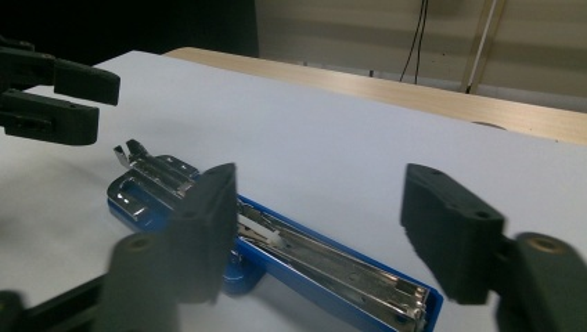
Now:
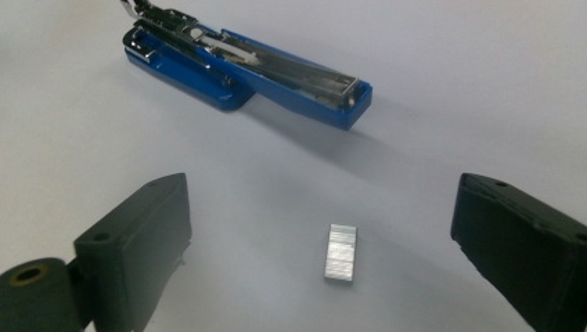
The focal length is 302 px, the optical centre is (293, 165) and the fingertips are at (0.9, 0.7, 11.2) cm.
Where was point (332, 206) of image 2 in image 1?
out of view
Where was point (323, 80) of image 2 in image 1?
[377, 285]
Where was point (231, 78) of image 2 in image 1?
[243, 255]
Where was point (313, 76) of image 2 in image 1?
[362, 276]
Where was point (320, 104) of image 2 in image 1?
[380, 323]
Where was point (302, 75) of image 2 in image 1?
[346, 272]
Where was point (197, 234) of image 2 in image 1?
out of view
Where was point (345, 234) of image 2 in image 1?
out of view
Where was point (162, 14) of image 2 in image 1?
[159, 165]
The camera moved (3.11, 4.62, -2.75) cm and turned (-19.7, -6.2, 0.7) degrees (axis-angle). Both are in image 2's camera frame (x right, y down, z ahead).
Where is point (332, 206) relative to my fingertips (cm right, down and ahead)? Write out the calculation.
In image 1: out of view, so can't triangulate
Depth by eye ≈ 15.2 cm
Right of the camera = (x - centre x) × depth / focal length = (332 - 293) × 15.2 / 302 = 2.0 cm
Down from the camera = (y - centre y) × depth / focal length = (206 - 165) × 15.2 / 302 = 2.1 cm
From the fingertips = (right, down, depth) - fingertips = (2.0, 2.1, 15.2) - (0.9, 0.7, 11.2) = (1.1, 1.4, 4.0) cm
Between the fingers? no
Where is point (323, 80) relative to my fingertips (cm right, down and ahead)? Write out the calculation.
In image 1: (377, 285)
Lens distortion: small
Corrected for the turn = (377, 285) rotated by (19.7, 6.2, -0.7) degrees = (407, 176)
Parallax in y = 176 - 80 = 96 px
Pixels from centre = 176 - 165 = 11 px
Depth = (focal length × move down - pixels from centre × move ahead) / parallax = (302 × 4.62 - 11 × (-2.75)) / 96 = (1395.24 - (-30.25)) / 96 = 1425.49 / 96 = 14.8 cm
Right of the camera = (x - centre x) × depth / focal length = (323 - 293) × 14.8 / 302 = 1.5 cm
Down from the camera = (y - centre y) × depth / focal length = (80 - 165) × 14.8 / 302 = -4.2 cm
From the fingertips = (right, down, depth) - fingertips = (1.5, -4.2, 14.8) - (0.9, 0.7, 11.2) = (0.6, -4.9, 3.6) cm
Between the fingers? no
